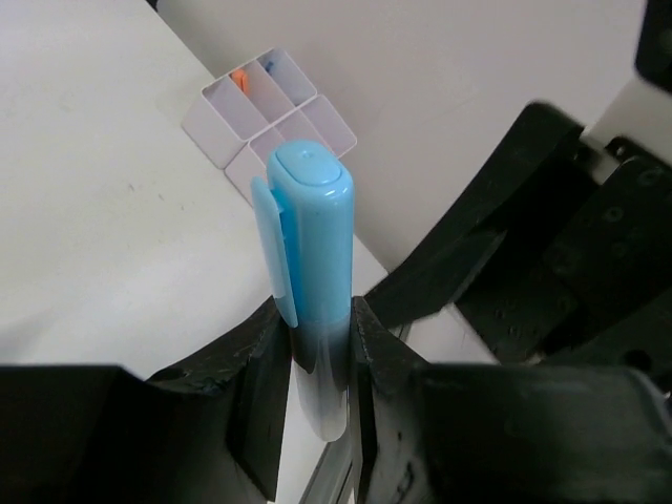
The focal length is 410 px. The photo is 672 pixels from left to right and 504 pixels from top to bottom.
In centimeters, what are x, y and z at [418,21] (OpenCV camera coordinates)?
(11.9, -34.0, 59.3)

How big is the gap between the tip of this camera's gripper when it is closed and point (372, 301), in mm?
23

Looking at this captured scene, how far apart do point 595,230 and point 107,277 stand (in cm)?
44.5

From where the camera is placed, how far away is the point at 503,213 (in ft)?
0.523

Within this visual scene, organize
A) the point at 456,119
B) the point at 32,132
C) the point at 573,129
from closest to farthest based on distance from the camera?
the point at 573,129, the point at 32,132, the point at 456,119

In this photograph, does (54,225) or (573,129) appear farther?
(54,225)

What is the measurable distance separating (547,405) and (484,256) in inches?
5.89

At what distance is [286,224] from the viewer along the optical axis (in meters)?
0.085

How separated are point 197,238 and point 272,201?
480 millimetres

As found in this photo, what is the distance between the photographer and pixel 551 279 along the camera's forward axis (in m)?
0.163

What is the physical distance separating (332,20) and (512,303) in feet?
2.001

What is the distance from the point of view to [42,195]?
16.93 inches

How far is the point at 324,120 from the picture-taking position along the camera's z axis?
2.126 ft

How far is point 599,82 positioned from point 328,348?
609mm

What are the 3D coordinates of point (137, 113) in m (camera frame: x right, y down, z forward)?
(-0.274, -0.195, 0.563)

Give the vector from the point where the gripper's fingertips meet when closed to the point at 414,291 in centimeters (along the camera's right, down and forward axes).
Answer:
(3.8, -0.2, 1.7)

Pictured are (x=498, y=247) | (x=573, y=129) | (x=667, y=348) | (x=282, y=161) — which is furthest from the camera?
(x=498, y=247)

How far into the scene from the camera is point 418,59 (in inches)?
24.37

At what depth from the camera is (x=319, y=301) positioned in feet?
0.329

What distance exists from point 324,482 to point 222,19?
0.744 metres

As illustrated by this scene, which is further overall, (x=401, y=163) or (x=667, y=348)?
(x=401, y=163)

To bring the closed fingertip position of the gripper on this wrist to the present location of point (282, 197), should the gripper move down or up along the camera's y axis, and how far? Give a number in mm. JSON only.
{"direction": "up", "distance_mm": 28}

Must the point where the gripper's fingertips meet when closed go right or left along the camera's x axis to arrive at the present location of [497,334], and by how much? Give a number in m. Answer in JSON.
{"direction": "right", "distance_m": 0.079}

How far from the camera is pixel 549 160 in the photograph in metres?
0.149

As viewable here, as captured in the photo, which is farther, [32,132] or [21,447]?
[32,132]

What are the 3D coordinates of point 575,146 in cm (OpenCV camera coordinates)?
(8.9, -4.0, 15.1)

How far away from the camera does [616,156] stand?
0.484 ft
